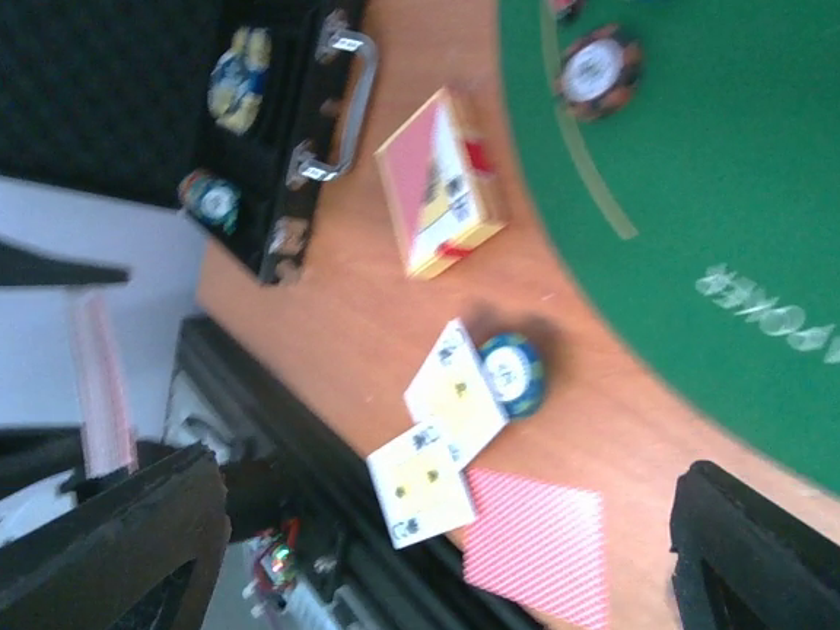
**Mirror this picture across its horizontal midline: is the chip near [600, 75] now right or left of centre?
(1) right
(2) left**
(1)

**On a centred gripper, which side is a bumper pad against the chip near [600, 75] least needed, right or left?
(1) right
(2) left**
(2)

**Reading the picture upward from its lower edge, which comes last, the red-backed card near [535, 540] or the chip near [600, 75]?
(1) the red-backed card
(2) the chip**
(2)

